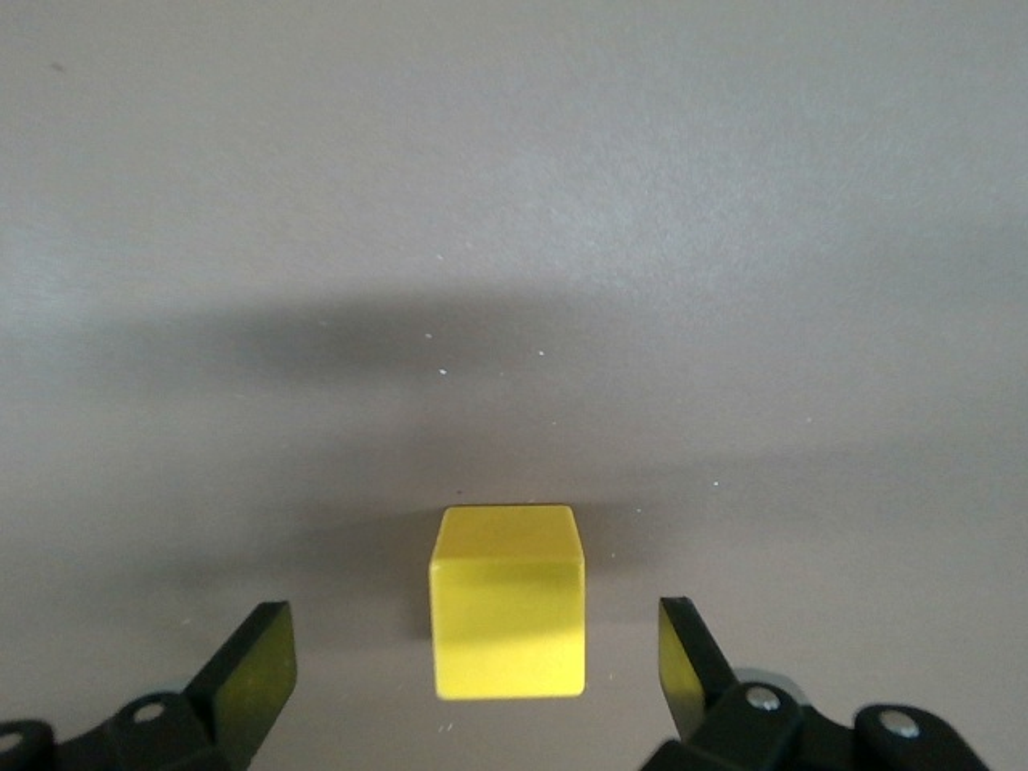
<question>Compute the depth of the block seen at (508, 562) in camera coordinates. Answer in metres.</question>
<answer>0.203</answer>
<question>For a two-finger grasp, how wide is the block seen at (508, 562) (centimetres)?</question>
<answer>5.0</answer>
